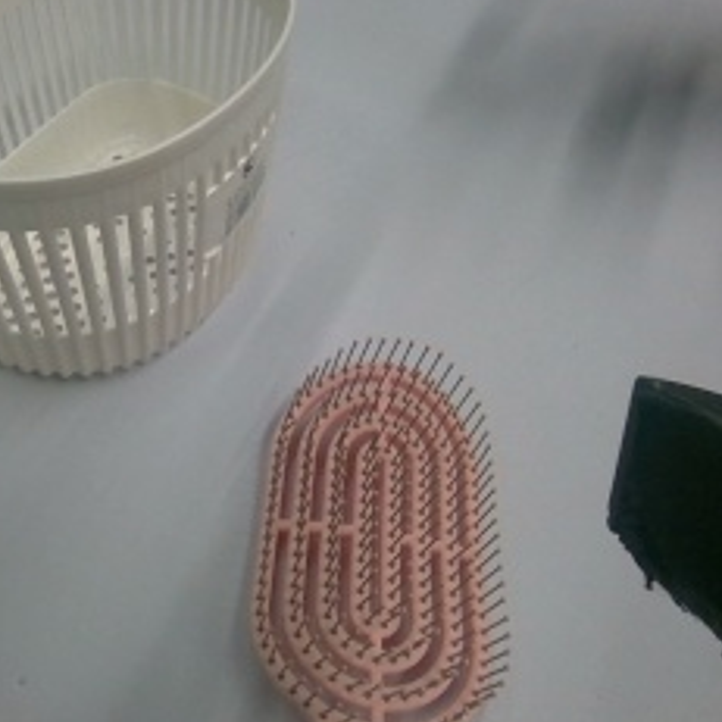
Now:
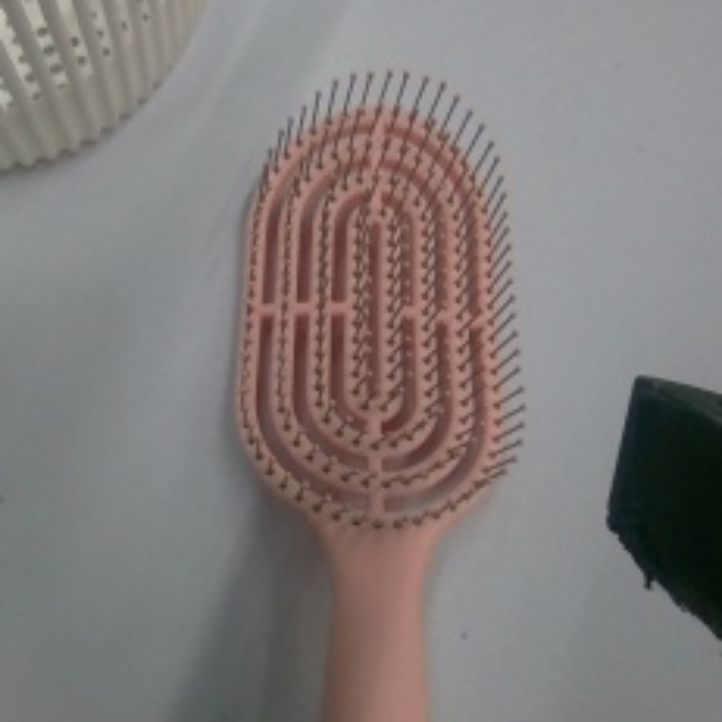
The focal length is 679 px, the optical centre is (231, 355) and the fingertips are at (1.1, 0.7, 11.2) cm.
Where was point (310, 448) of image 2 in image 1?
[319, 657]
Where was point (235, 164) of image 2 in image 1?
[260, 398]
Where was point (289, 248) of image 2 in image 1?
[306, 472]
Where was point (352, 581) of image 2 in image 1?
out of view
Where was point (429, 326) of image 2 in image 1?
[425, 554]
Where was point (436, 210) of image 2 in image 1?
[432, 454]
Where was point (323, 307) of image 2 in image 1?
[335, 528]
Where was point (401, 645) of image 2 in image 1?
out of view
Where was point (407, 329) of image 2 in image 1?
[407, 555]
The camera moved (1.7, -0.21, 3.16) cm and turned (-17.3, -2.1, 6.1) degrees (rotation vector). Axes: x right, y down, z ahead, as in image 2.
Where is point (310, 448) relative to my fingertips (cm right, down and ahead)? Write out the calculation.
Same point in image 1: (319, 657)
Lens distortion: small
With the camera's turn undone = (319, 657) rotated by (17.3, 2.1, -6.1) degrees = (356, 425)
Parallax in x = 356 - 310 = 46 px
Pixels from centre = 356 - 231 = 125 px
Depth = (focal length * move right - pixels from centre * move ahead) / parallax = (679 * 1.7 - 125 * 3.16) / 46 = (1154.3 - 395) / 46 = 759.3 / 46 = 16.5 cm
Right of the camera = (x - centre x) * depth / focal length = (310 - 231) * 16.5 / 679 = 1.9 cm
Down from the camera = (y - centre y) * depth / focal length = (448 - 355) * 16.5 / 679 = 2.3 cm
From the fingertips = (right, down, depth) - fingertips = (1.9, 2.3, 16.5) - (1.1, 0.7, 11.2) = (0.8, 1.6, 5.3) cm
Between the fingers? no
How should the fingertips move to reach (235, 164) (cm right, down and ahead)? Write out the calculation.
Same point in image 1: (260, 398)
Lens distortion: small
With the camera's turn undone = (260, 398) rotated by (17.3, 2.1, -6.1) degrees = (280, 185)
Parallax in x = 280 - 235 = 45 px
Pixels from centre = 280 - 231 = 49 px
Depth = (focal length * move right - pixels from centre * move ahead) / parallax = (679 * 1.7 - 49 * 3.16) / 45 = (1154.3 - 154.84) / 45 = 999.46 / 45 = 22.2 cm
Right of the camera = (x - centre x) * depth / focal length = (235 - 231) * 22.2 / 679 = 0.1 cm
Down from the camera = (y - centre y) * depth / focal length = (164 - 355) * 22.2 / 679 = -6.2 cm
From the fingertips = (right, down, depth) - fingertips = (0.1, -6.2, 22.2) - (1.1, 0.7, 11.2) = (-1.0, -6.9, 11.0) cm
Between the fingers? no
